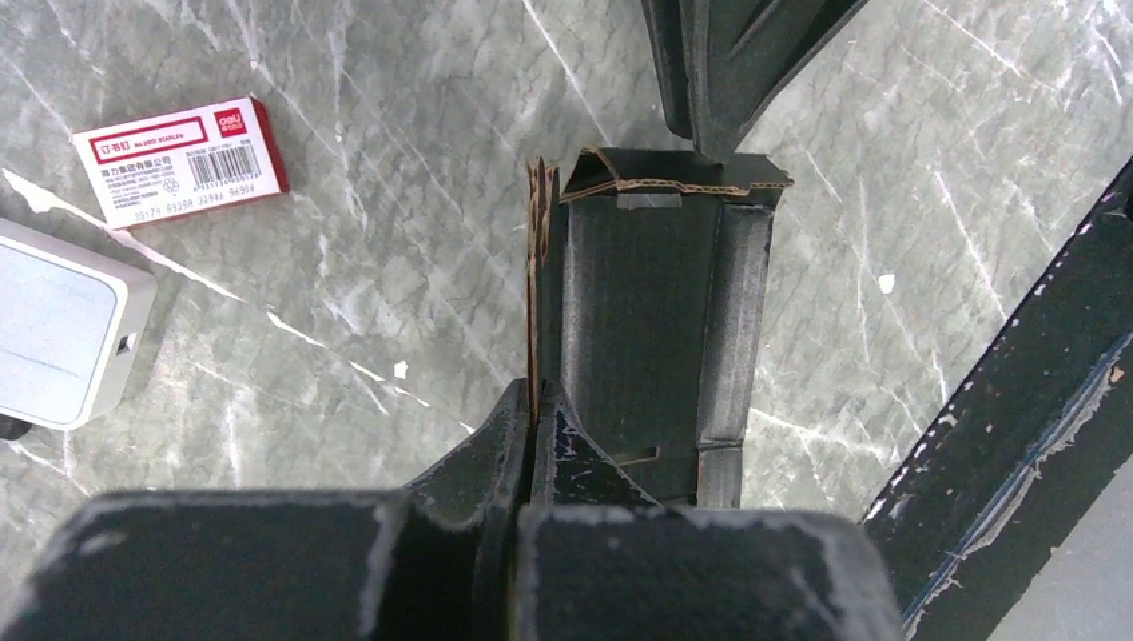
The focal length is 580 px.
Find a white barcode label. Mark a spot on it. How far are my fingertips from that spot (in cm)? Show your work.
Where the fingertips would meet: pixel (541, 392), depth: about 14.9 cm
White barcode label: pixel (226, 166), depth: about 22.9 cm
Ahead = object depth - fingertip depth = 22.9 - 14.9 = 8.0 cm
Right of the fingertips: about -12.9 cm
Down from the fingertips: about -8.1 cm
Distance = sqrt(ahead^2 + right^2 + down^2) = sqrt(8.0^2 + (-12.9)^2 + (-8.1)^2) = 17.2 cm
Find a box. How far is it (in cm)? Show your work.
Position in the image: (182, 163)
Edges: (91, 182), (274, 144)
Apparent size = sqrt((274 - 91)^2 + (182 - 144)^2) = 187 px
True size: about 7.1 cm
Distance = focal length * true size / apparent size = 580 * 7.1 / 187 = 22.0 cm
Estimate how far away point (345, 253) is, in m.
0.256
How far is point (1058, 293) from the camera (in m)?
0.303
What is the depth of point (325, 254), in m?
0.255
